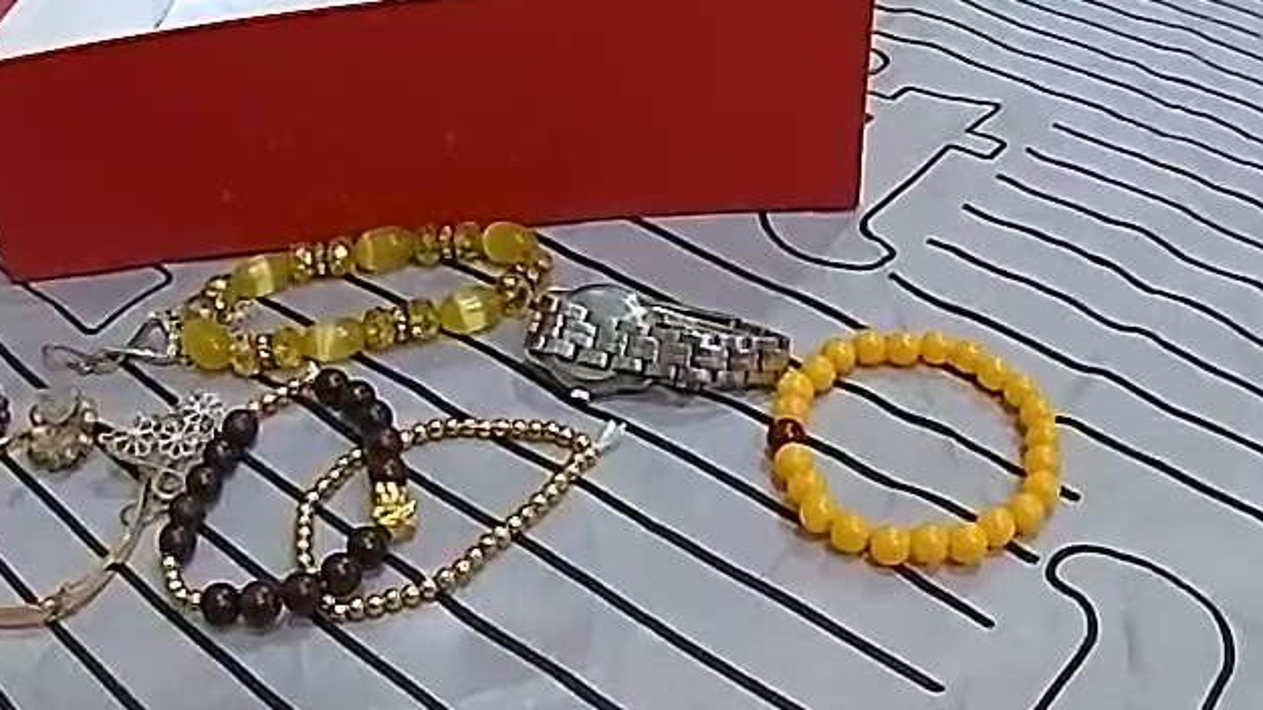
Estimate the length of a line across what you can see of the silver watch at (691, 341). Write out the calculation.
True size ~ 5.7 cm
Edges: (525, 339), (790, 343)
Size in the image = sqrt((790 - 525)**2 + (343 - 339)**2) = 265 px
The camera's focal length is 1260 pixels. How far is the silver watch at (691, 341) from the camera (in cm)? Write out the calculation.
Depth = focal length * true size / size in the image = 1260 * 5.7 / 265 = 27.1 cm
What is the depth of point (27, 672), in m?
0.214
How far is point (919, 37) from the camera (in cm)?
37.6
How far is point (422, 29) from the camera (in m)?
0.261
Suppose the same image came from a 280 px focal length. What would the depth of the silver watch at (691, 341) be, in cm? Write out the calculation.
Depth = focal length * true size / size in the image = 280 * 5.7 / 265 = 6.0 cm
